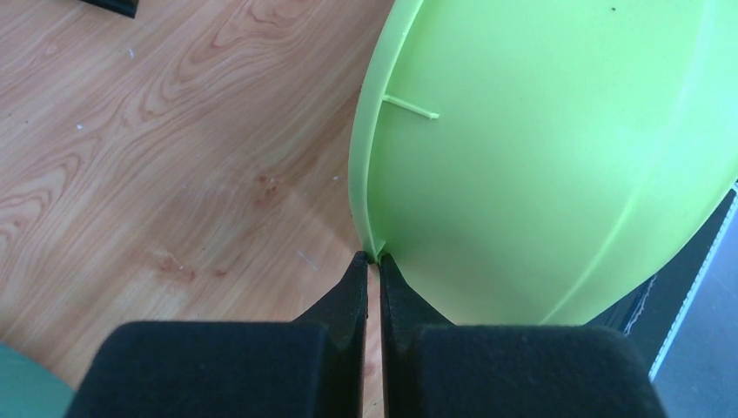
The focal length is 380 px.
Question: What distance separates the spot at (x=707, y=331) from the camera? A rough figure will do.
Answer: That's 0.43 m.

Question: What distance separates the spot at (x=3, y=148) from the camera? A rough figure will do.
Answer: About 0.25 m from the camera.

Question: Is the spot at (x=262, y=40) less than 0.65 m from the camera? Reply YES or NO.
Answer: YES

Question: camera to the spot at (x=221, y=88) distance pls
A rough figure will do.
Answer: Roughly 0.29 m from the viewpoint.

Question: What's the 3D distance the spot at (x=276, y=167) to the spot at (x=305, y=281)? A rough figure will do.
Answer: The distance is about 0.09 m.

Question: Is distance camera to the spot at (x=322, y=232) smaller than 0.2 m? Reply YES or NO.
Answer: NO

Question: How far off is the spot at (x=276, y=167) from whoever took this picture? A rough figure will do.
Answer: 0.30 m, roughly.

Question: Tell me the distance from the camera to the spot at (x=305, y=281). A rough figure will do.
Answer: That's 0.30 m.

